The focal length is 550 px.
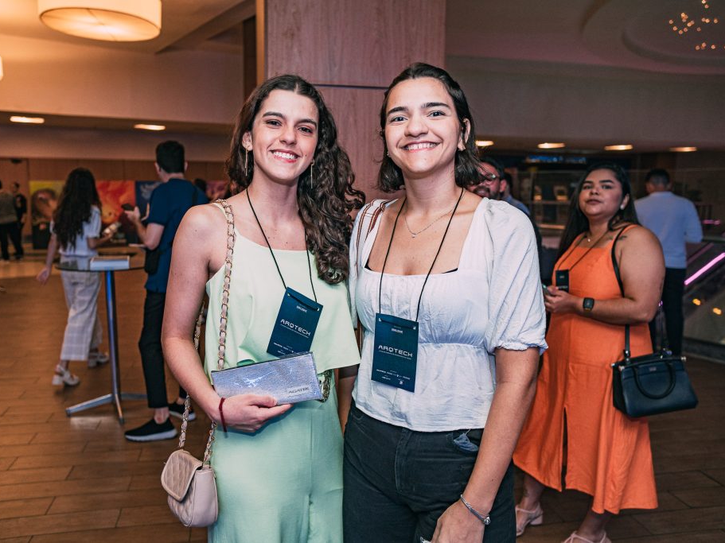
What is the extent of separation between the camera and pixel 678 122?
1145 cm

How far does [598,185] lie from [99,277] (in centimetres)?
382

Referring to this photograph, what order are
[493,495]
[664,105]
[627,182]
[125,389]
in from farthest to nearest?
[664,105]
[125,389]
[627,182]
[493,495]

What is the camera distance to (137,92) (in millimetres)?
9661

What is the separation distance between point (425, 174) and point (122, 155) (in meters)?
14.1

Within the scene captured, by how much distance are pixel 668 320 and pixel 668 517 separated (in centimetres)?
299

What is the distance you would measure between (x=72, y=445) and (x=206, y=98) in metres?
8.10

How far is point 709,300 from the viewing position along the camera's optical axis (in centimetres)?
613

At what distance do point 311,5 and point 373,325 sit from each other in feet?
5.44

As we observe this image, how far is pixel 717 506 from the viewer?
2.90 metres

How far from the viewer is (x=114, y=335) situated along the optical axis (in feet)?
12.7

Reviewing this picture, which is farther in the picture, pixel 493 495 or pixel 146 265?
pixel 146 265

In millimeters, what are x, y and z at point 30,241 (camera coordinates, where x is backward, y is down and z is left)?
(-14363, -810, 8895)

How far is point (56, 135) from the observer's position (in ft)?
42.6

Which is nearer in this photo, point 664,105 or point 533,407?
point 533,407

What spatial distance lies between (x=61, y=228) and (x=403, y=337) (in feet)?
13.2

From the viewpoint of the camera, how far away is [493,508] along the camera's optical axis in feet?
4.19

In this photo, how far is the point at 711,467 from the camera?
333 centimetres

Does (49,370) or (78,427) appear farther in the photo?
(49,370)

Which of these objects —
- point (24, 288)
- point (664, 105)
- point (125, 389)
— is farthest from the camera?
point (664, 105)

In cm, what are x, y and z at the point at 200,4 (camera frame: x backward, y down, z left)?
(-674, -333, 202)

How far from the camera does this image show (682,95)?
11314 millimetres

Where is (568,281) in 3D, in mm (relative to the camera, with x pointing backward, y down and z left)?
(-2529, 44, -940)
